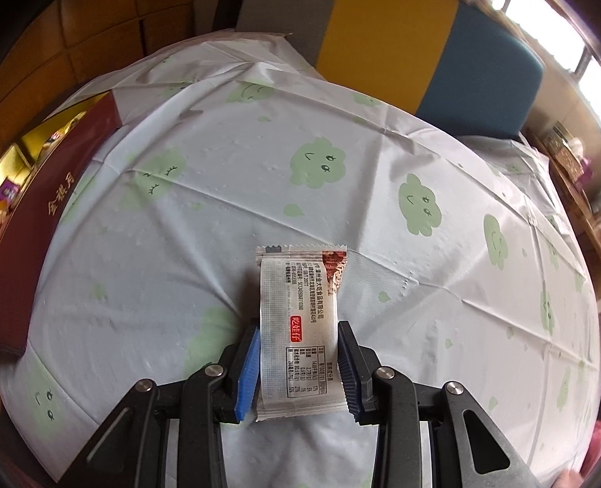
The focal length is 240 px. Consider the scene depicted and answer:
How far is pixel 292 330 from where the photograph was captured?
0.105 metres

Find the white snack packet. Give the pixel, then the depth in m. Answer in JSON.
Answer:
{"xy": [297, 327], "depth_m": 0.105}

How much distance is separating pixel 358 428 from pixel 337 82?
894 mm

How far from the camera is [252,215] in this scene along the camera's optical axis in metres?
0.152

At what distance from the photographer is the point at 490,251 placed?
17.5 centimetres

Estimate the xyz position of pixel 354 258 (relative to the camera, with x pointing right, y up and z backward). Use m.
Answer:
(0.034, -0.009, -0.148)

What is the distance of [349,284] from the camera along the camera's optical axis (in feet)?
0.457

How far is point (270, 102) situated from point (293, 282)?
0.207 meters

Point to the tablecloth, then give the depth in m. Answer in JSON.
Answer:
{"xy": [378, 226], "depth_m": 0.165}

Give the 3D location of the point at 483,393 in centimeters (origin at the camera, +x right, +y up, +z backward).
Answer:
(13.5, -10.5, -10.9)

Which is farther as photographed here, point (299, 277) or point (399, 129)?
point (399, 129)

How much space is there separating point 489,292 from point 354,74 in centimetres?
78.9

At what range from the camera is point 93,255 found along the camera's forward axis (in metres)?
0.119

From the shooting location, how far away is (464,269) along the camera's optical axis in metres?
0.160

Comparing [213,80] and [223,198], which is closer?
[223,198]

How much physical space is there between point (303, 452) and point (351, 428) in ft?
0.093

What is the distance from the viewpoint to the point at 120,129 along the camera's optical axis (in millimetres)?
193

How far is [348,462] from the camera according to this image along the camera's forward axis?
8.4cm

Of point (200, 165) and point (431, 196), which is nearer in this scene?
point (200, 165)
